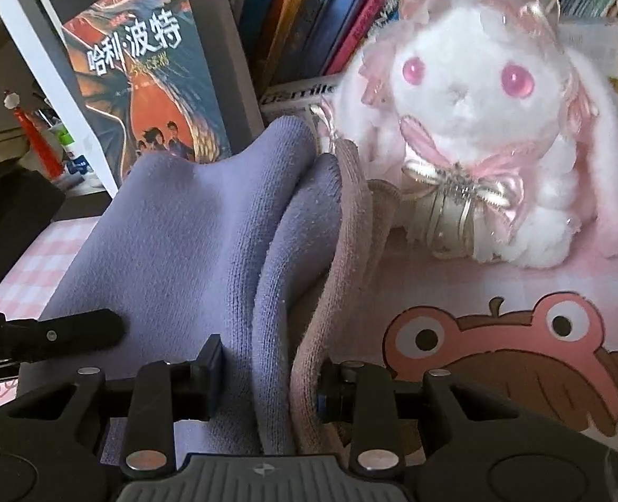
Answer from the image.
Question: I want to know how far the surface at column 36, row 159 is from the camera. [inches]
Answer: 20.3 inches.

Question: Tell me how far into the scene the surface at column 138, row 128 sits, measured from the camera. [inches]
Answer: 12.2 inches or so.

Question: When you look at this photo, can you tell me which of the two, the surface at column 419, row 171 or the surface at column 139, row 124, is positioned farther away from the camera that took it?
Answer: The surface at column 139, row 124 lies farther out.

